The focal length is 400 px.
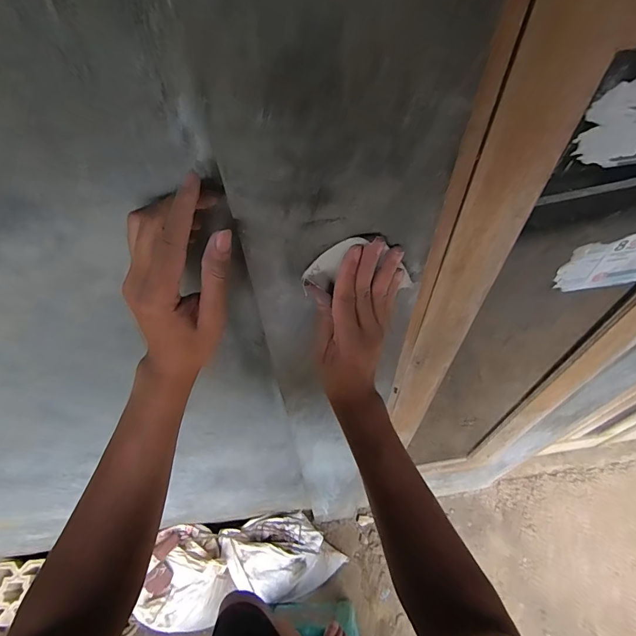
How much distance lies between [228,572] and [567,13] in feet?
5.202

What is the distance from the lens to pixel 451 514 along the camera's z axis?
1764 mm

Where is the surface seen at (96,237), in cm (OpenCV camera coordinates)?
(-18.6, -6.8, 33.2)

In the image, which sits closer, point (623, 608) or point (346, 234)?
point (346, 234)

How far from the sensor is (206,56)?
8.31 inches

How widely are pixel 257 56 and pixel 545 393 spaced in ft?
2.959

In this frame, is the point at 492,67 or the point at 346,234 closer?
the point at 492,67

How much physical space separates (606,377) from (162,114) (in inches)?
38.15

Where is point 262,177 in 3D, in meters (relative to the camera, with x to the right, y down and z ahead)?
(-0.039, -0.097, 0.279)

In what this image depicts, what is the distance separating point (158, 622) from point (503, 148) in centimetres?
155.0

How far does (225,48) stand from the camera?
0.687ft

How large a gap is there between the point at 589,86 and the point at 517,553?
1857 millimetres

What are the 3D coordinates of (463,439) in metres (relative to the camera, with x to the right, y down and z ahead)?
(0.736, 0.615, 2.075)

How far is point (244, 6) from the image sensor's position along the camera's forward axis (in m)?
0.196

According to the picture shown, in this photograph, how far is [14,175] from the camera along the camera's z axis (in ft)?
0.896

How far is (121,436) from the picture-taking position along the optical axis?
33.4 centimetres

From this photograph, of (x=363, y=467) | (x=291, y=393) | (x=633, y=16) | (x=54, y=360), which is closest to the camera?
(x=633, y=16)

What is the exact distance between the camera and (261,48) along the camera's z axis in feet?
0.696

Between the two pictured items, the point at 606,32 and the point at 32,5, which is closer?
the point at 32,5

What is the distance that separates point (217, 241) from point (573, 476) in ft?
6.884

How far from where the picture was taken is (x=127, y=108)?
0.253 metres

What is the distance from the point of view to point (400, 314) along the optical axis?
0.458 meters

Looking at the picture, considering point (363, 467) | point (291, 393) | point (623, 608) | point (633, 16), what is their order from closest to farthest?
point (633, 16), point (363, 467), point (291, 393), point (623, 608)
